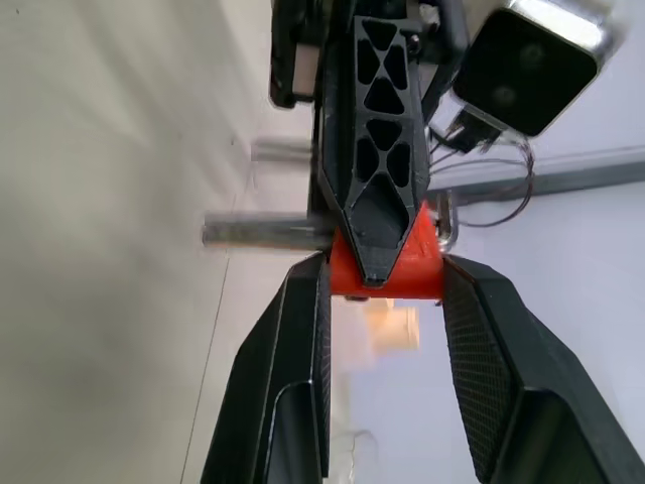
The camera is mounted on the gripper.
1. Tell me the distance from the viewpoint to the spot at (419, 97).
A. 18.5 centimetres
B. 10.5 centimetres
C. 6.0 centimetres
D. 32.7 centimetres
B
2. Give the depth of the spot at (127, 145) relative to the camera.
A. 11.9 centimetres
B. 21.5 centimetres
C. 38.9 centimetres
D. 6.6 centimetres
B
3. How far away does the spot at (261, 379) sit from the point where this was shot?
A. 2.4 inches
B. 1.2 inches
A
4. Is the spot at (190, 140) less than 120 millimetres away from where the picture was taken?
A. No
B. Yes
A
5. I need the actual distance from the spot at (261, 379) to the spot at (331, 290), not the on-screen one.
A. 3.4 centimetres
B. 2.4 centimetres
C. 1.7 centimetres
A
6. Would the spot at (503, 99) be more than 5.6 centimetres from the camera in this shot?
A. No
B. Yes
B
